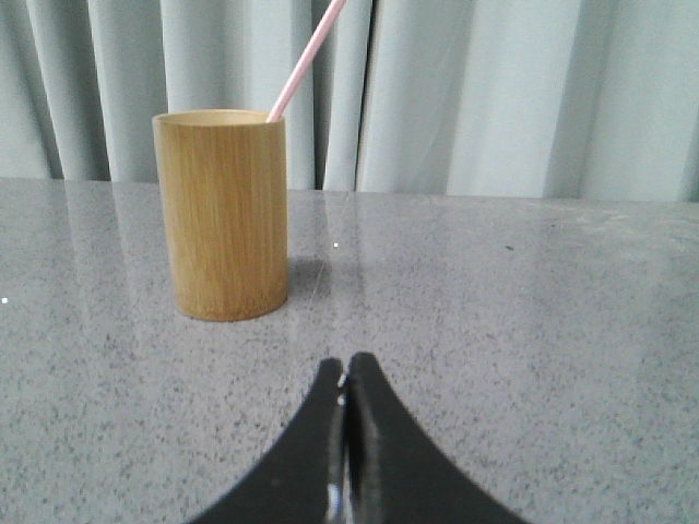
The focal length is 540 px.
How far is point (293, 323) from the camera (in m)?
0.36
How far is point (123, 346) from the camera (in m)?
0.33
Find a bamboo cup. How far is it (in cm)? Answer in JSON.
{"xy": [222, 157], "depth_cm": 31.8}
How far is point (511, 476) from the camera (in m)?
0.23
